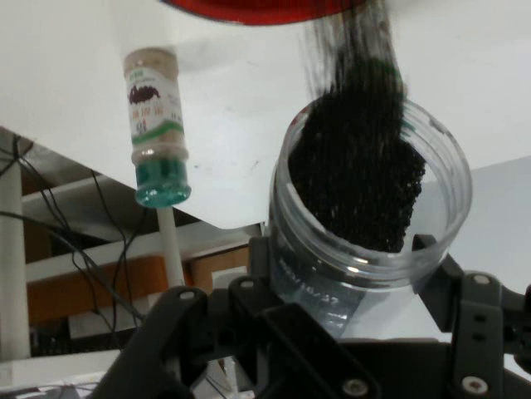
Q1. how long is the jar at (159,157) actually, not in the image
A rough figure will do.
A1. approx. 4 inches

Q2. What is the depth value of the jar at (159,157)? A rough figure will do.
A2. approx. 13 inches

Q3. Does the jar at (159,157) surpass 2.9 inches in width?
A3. nope

